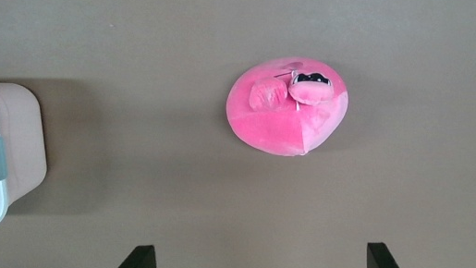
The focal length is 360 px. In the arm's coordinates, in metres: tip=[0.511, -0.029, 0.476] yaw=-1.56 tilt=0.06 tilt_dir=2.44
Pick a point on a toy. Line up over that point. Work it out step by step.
Toy: at (288, 115)
Where the gripper would land: (285, 125)
Gap right in the image ~ 0.005 m
Gap up in the image ~ 0.015 m
Image right, in the arm's axes = (cos(yaw), sin(yaw)) = (cos(-1.56), sin(-1.56)) = (0.011, -1.000)
Image up, in the arm's axes = (-sin(yaw), cos(yaw)) = (1.000, 0.011)
Move = gap right * image right + gap up * image up = 0.005 * (0.011, -1.000) + 0.015 * (1.000, 0.011) = (0.015, -0.005) m
New position = tip + move = (0.511, -0.029) + (0.015, -0.005) = (0.526, -0.034) m
Length of the move = sqrt(0.015**2 + (-0.005)**2) = 0.016 m
Lined up before moving (within 0.02 m)? 0.016 < 0.02, so yes
